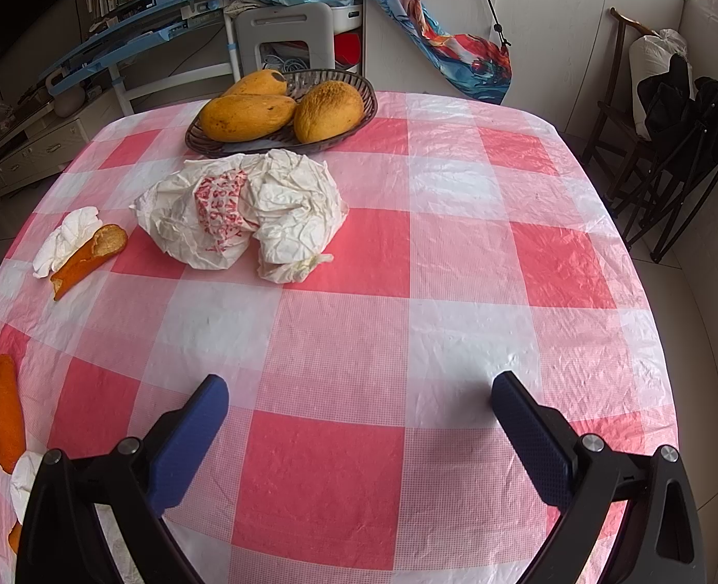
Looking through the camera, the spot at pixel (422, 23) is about 25.6 in away.
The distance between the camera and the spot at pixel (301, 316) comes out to 5.0 in.
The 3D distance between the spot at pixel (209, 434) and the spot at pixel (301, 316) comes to 2.3 in.
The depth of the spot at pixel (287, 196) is 4.9 in.
